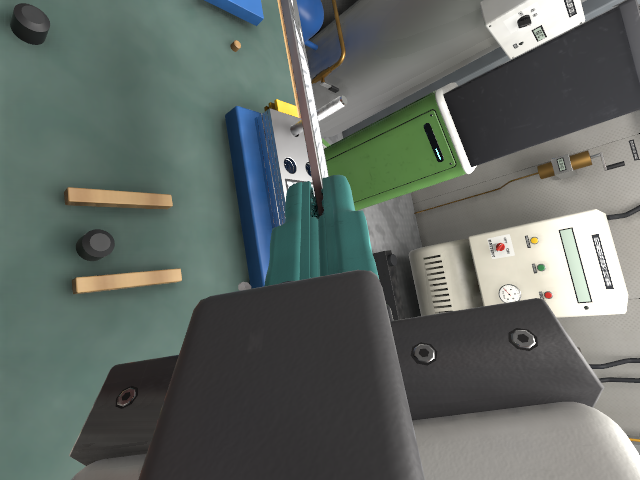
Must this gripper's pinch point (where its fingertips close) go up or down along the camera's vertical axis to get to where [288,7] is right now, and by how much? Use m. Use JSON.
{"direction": "up", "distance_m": 0.091}

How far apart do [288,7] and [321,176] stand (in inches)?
3.17

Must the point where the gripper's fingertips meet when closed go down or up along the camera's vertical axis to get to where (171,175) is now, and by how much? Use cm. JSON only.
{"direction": "up", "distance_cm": 3.9}

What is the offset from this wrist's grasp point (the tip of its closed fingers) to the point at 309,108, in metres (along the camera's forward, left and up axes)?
(0.003, 0.006, 0.044)

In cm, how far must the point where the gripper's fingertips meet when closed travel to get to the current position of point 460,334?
9.9

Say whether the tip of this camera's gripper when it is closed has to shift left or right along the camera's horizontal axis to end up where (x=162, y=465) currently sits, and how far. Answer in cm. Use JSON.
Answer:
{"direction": "left", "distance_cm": 1.9}

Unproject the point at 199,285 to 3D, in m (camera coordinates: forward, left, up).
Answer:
(0.296, 0.101, -0.038)

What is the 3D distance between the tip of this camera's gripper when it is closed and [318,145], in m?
0.04

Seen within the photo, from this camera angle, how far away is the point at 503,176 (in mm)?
2232

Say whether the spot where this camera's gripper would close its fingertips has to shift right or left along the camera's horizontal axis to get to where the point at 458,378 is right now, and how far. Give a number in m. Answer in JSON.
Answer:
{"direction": "right", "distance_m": 0.023}

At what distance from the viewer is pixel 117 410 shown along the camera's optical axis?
0.235 ft

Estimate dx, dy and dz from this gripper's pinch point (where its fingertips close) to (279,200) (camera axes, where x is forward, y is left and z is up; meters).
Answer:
(0.170, 0.039, 0.021)

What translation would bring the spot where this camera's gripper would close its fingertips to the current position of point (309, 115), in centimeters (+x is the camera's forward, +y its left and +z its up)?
(-0.2, 0.6, 4.0)

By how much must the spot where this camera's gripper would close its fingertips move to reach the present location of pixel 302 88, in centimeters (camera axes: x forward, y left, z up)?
(0.0, 0.9, 5.2)

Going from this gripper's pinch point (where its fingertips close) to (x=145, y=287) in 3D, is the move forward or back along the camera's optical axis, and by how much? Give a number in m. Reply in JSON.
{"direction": "forward", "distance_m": 0.107}

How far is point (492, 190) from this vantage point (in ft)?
7.43

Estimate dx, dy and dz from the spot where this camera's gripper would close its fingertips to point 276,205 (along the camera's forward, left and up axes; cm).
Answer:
(17.3, 4.2, 1.7)

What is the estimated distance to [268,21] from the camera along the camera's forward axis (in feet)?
1.43
